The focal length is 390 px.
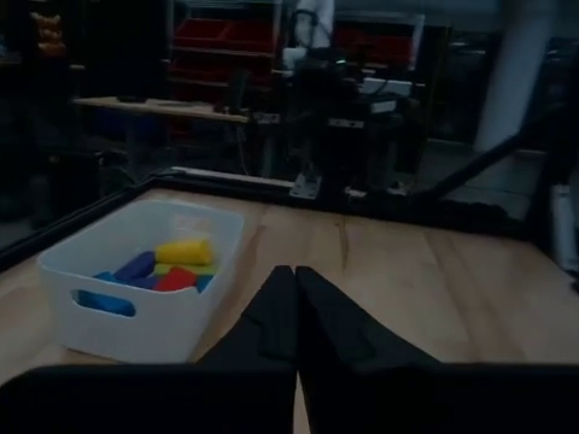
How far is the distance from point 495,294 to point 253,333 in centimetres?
52.2

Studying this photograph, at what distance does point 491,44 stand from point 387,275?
3987 mm

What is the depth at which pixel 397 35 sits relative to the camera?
10.875 ft

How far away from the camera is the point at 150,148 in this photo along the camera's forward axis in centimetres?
362.6

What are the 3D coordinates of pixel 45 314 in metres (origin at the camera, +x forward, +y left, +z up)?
(0.369, 0.243, -0.097)

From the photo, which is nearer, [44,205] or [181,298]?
[181,298]

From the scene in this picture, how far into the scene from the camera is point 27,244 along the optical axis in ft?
1.536

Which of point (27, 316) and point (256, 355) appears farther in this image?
point (27, 316)

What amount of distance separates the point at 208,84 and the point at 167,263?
339.1 centimetres

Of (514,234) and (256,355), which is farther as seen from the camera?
(514,234)

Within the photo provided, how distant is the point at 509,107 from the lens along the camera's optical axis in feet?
12.692

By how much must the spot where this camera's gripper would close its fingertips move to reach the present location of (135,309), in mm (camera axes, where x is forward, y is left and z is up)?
(185, 122, -52)

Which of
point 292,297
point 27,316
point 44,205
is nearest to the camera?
point 292,297

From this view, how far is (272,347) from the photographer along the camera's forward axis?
6.3cm

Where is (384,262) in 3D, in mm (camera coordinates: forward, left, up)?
(569, -134, -65)

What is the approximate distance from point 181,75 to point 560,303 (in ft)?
11.774

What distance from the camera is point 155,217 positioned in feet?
1.539

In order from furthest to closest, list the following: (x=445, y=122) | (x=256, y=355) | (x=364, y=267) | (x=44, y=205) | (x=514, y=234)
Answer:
(x=445, y=122)
(x=44, y=205)
(x=514, y=234)
(x=364, y=267)
(x=256, y=355)

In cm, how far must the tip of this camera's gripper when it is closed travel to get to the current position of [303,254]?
45.5

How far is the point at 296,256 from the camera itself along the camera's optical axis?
0.556 metres

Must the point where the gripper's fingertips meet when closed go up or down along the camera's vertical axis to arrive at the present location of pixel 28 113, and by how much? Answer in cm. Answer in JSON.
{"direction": "up", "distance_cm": 85.6}

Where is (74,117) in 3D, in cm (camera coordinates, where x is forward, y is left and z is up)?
(313.9, 180.0, 83.2)

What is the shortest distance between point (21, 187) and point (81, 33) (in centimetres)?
154.8

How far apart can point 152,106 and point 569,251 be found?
296.3cm

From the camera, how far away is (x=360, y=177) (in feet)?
2.506

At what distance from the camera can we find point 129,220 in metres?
0.444

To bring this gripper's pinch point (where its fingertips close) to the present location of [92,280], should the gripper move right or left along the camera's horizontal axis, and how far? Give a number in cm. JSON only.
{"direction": "left", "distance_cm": 15.5}
